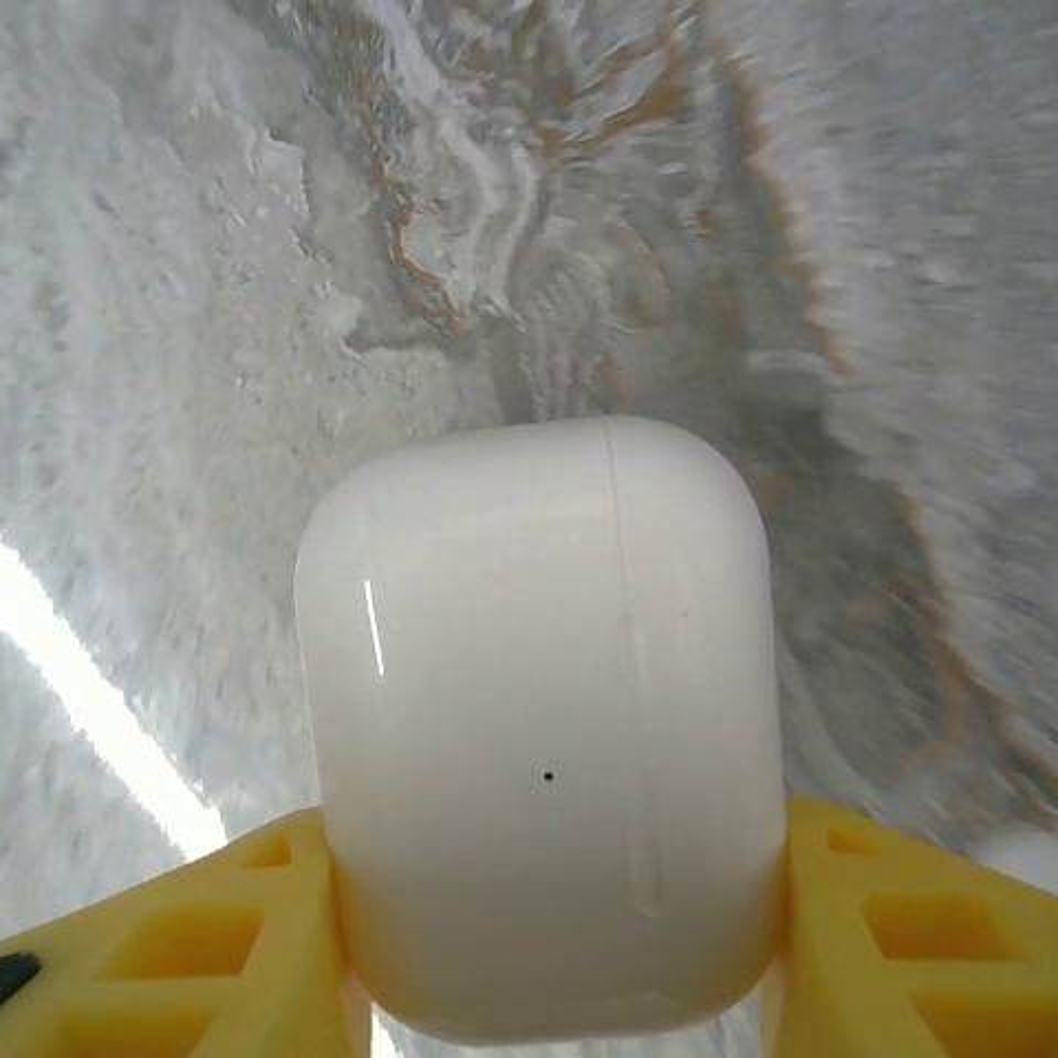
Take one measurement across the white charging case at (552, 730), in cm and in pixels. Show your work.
Actual span ≈ 4.1 cm
Endpoints: (316, 750), (775, 712)
Span in the image = √((775 − 316)² + (750 − 712)²) = 461 px
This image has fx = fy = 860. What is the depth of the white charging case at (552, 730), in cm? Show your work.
Depth = focal length × actual span ÷ span in the image = 860 × 4.1 ÷ 461 = 7.6 cm
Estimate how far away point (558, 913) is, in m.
0.07
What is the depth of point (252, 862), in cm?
8.1
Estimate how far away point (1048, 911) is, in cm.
6.7
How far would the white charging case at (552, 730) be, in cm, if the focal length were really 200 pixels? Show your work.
Depth = focal length × actual span ÷ span in the image = 200 × 4.1 ÷ 461 = 1.8 cm
